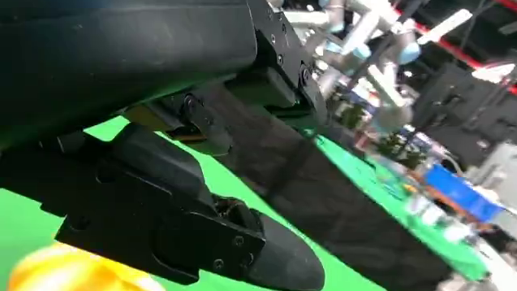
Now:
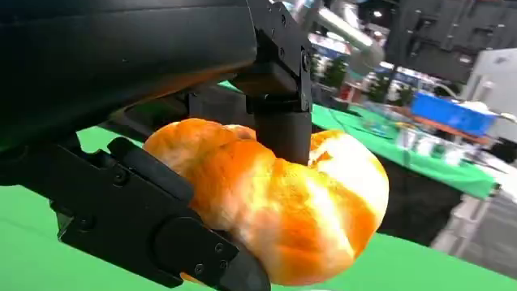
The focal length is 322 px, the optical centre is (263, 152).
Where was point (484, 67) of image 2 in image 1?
[500, 157]
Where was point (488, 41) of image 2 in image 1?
[510, 134]
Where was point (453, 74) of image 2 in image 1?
[468, 154]
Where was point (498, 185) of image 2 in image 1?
[488, 273]
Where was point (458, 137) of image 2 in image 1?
[460, 215]
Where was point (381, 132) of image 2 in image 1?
[392, 189]
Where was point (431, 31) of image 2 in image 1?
[458, 108]
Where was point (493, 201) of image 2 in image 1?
[480, 286]
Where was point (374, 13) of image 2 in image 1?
[405, 72]
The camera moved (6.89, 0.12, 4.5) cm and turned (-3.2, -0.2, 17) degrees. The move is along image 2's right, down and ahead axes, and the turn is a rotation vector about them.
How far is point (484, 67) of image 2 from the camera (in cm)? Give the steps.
Same point in image 1: (500, 157)
Lens distortion: small
Without the rotation = (500, 157) rotated by (3.2, 0.2, -17) degrees = (492, 69)
Disparity in x = 492 - 484 = 8 px, too small to triangulate
Depth: about 141.2 cm
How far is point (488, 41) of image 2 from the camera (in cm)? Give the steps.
Same point in image 1: (510, 134)
Lens distortion: small
Without the rotation = (510, 134) rotated by (3.2, 0.2, -17) degrees = (496, 43)
Disparity in x = 496 - 488 = 8 px, too small to triangulate
Depth: about 184.0 cm
